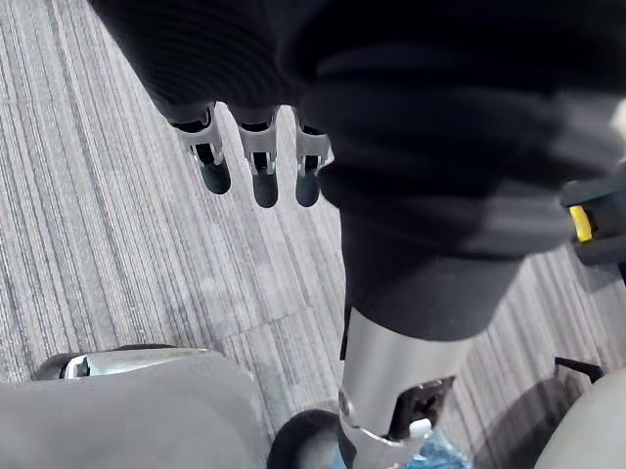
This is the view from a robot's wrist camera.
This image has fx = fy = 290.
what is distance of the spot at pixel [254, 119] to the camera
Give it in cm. 11.4 centimetres.
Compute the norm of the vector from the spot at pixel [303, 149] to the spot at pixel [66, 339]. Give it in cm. 46.2 centimetres.
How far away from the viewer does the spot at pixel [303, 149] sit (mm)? 144 millimetres.
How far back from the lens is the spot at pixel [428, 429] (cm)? 8.5 centimetres.
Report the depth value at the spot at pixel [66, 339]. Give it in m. 0.405 metres.
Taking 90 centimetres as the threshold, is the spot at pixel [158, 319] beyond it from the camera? No.
